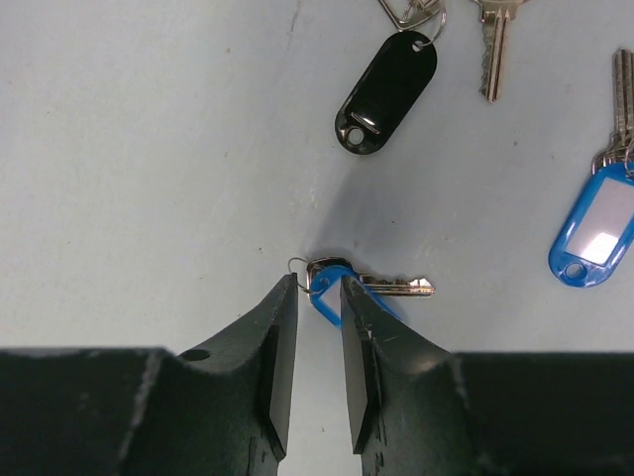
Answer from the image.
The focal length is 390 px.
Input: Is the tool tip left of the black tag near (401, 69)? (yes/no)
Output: Yes.
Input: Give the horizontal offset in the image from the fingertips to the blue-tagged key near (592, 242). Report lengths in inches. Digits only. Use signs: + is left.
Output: -4.0
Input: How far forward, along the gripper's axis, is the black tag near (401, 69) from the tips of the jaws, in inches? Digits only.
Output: 2.2
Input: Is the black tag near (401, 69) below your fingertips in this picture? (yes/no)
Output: No.
